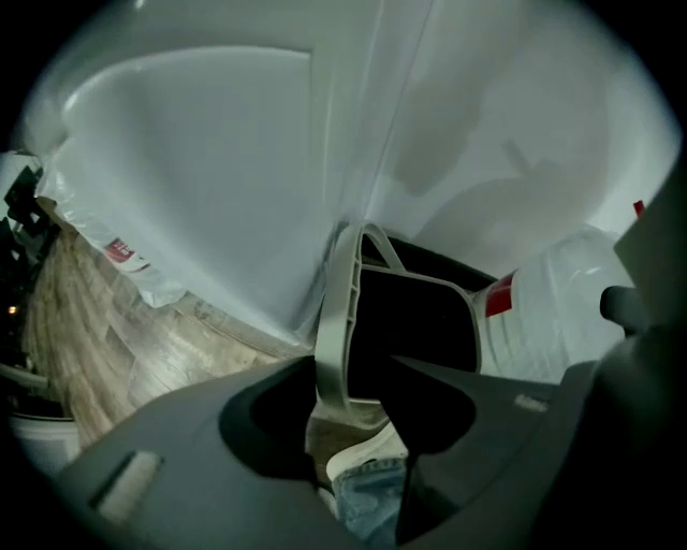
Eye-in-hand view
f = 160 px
What's the spatial distance between pixel (464,256) and pixel (461,175)?
Options: 22.4 cm | 40.5 cm | 73.1 cm | 131.9 cm
22.4 cm
What's the spatial distance between pixel (466,260) and pixel (435,223)?
Options: 15.9 cm | 55.1 cm | 29.6 cm
15.9 cm
What's the spatial distance between pixel (469,155) and pixel (403,173)?
Options: 25.3 cm | 5.5 cm | 54.1 cm | 11.8 cm
11.8 cm
depth from camera for pixel (466,260)
Options: 37.9 cm | 17.5 cm
37.9 cm
Guess how far pixel (435,223) is from the lens.
Options: 46.5 cm | 32.3 cm
32.3 cm
Which is further off, pixel (469,155) or pixel (461,175)?
Options: pixel (461,175) | pixel (469,155)
pixel (461,175)
